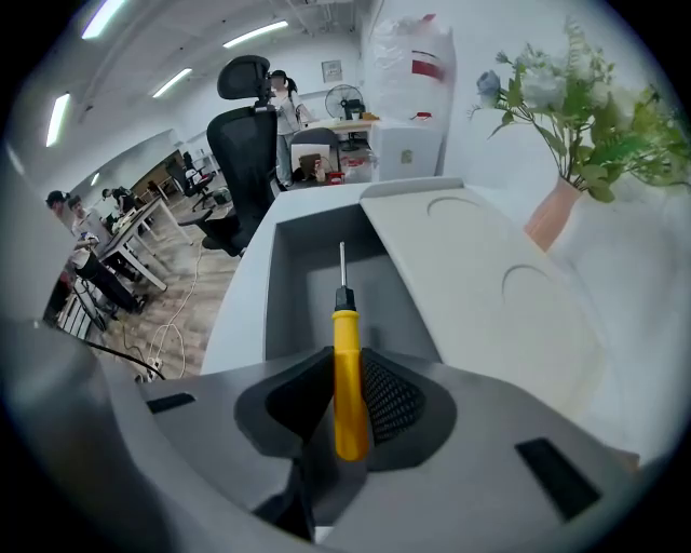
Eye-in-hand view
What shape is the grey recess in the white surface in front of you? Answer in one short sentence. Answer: It is a roughly rectangular recess with straight sides.
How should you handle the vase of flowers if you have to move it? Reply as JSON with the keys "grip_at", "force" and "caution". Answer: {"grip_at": "the body of the vase, not the flowers", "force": "gentle", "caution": "keep it upright and avoid crushing the petals and leaves"}
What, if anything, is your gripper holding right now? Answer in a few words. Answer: A yellow-handled screwdriver
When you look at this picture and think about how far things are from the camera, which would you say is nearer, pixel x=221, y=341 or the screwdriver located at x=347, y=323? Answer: The screwdriver located at x=347, y=323
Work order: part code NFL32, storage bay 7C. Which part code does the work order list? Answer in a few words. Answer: NFL32
